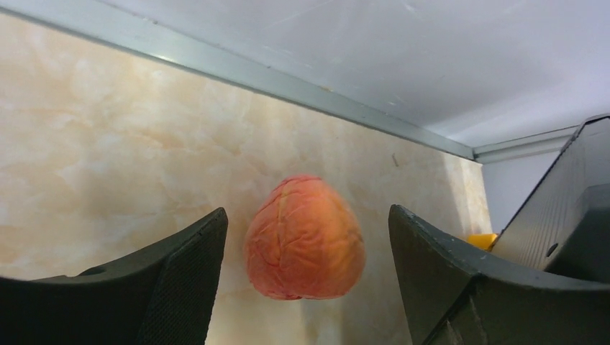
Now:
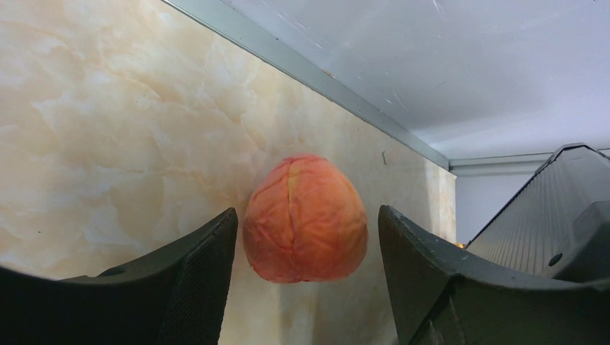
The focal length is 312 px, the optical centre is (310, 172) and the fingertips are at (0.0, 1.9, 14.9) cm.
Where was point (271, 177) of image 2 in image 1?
[268, 198]
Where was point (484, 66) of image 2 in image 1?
[480, 54]
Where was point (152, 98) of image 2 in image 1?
[155, 147]
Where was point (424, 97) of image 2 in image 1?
[427, 93]
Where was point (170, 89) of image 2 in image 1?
[170, 136]
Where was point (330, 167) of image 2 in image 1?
[320, 185]
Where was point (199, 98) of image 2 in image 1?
[198, 139]
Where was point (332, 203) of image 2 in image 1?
[316, 221]
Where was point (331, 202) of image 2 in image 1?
[314, 220]
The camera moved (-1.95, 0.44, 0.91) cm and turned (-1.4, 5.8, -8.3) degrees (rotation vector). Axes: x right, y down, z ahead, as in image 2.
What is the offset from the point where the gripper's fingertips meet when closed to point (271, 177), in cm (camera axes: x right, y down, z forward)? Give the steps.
In image 1: (268, 198)
Lens distortion: small
With the camera's turn undone = (268, 198) rotated by (1.4, -5.8, 8.3) degrees = (233, 182)
Parallax in x = 233 - 271 = -38 px
Pixels from centre = 233 - 310 = -77 px
Depth = (focal length * move right - pixels from centre * move ahead) / parallax = (312 * (-1.95) - (-77) * 0.91) / (-38) = (-608.4 - (-70.07)) / (-38) = -538.33 / (-38) = 14.2 cm
Right of the camera = (x - centre x) * depth / focal length = (271 - 310) * 14.2 / 312 = -1.8 cm
Down from the camera = (y - centre y) * depth / focal length = (177 - 172) * 14.2 / 312 = 0.2 cm
From the fingertips = (right, down, depth) - fingertips = (-1.8, 0.2, 14.2) - (0.0, 1.9, 14.9) = (-1.8, -1.7, -0.7) cm
Between the fingers? maybe
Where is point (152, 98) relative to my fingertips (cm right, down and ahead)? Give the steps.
In image 1: (155, 147)
Lens distortion: small
With the camera's turn undone = (155, 147) rotated by (1.4, -5.8, 8.3) degrees = (119, 112)
Parallax in x = 119 - 152 = -33 px
Pixels from centre = 119 - 310 = -191 px
Depth = (focal length * move right - pixels from centre * move ahead) / parallax = (312 * (-1.95) - (-191) * 0.91) / (-33) = (-608.4 - (-173.81)) / (-33) = -434.59 / (-33) = 13.2 cm
Right of the camera = (x - centre x) * depth / focal length = (152 - 310) * 13.2 / 312 = -6.7 cm
Down from the camera = (y - centre y) * depth / focal length = (98 - 172) * 13.2 / 312 = -3.1 cm
From the fingertips = (right, down, depth) - fingertips = (-6.7, -3.1, 13.2) - (0.0, 1.9, 14.9) = (-6.7, -5.0, -1.7) cm
Between the fingers? no
